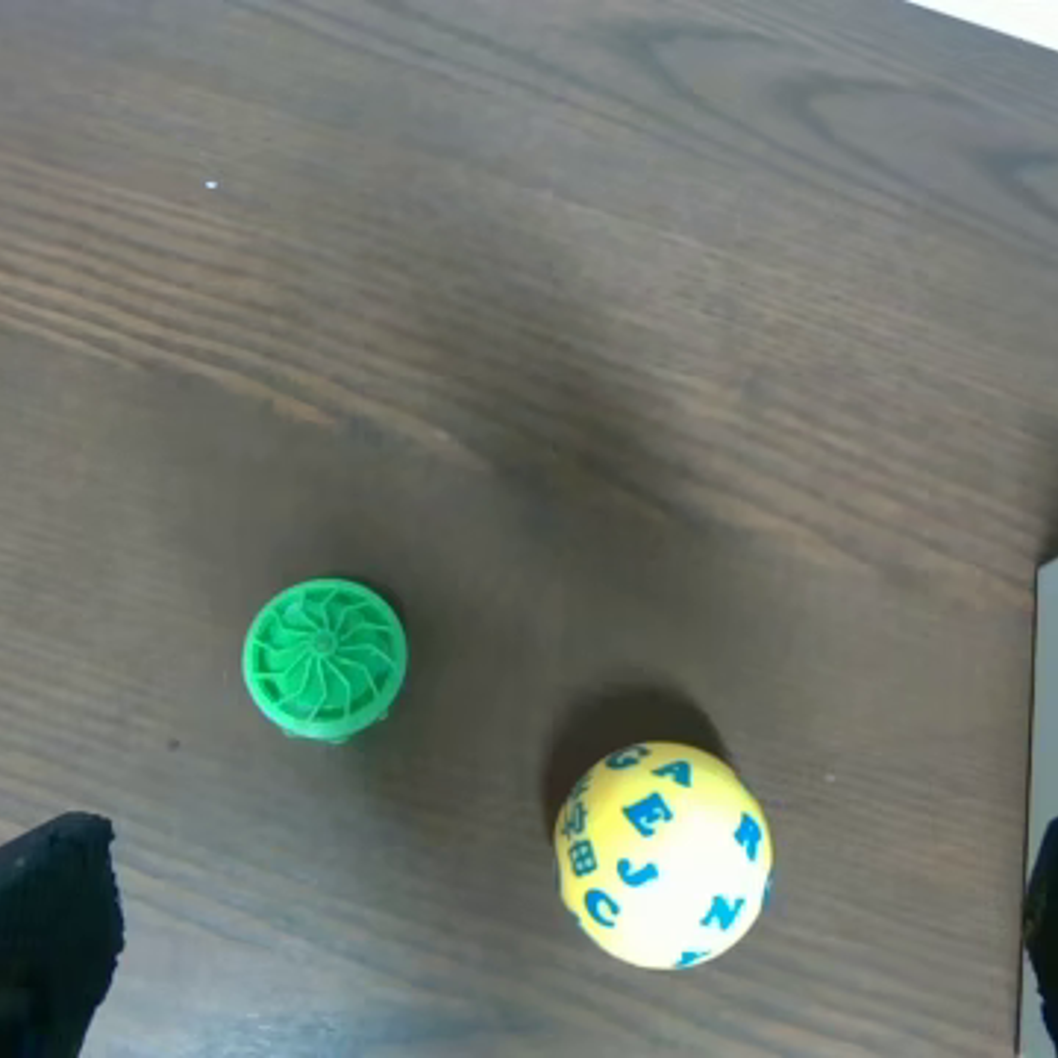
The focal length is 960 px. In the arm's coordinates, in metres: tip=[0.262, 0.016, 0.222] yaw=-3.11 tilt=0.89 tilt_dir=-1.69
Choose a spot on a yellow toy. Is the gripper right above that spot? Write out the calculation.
Yellow toy: pixel (665, 853)
Going straight down, the gripper lands at: (419, 926)
Gap right in the image ≈ 0.064 m
Gap up in the image ≈ 0.019 m
Image right, in the arm's axes = (cos(yaw), sin(yaw)) = (cos(-3.11), sin(-3.11)) = (-1.000, -0.032)
Image up, in the arm's axes = (-sin(yaw), cos(yaw)) = (0.032, -1.000)
Move = gap right · image right + gap up · image up = 0.064 · (-1.000, -0.032) + 0.019 · (0.032, -1.000) = (-0.063, -0.021) m
Goal = tip + move = (0.262, 0.016) + (-0.063, -0.021) = (0.199, -0.005) m
Distance to move = √((-0.063)² + (-0.021)²) = 0.066 m
Lined up (within 0.02 m)? 0.066 ≥ 0.02, so no
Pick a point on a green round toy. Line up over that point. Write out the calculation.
Green round toy: pixel (327, 645)
Going straight down, the gripper lands at: (419, 926)
Gap right in the image ≈ -0.036 m
Gap up in the image ≈ 0.083 m
Image right, in the arm's axes = (cos(yaw), sin(yaw)) = (cos(-3.11), sin(-3.11)) = (-1.000, -0.032)
Image up, in the arm's axes = (-sin(yaw), cos(yaw)) = (0.032, -1.000)
Move = gap right · image right + gap up · image up = -0.036 · (-1.000, -0.032) + 0.083 · (0.032, -1.000) = (0.039, -0.082) m
Goal = tip + move = (0.262, 0.016) + (0.039, -0.082) = (0.301, -0.066) m
Distance to move = √(0.039² + (-0.082)²) = 0.091 m
Lined up to begin with (within 0.02 m)? 0.091 ≥ 0.02, so no
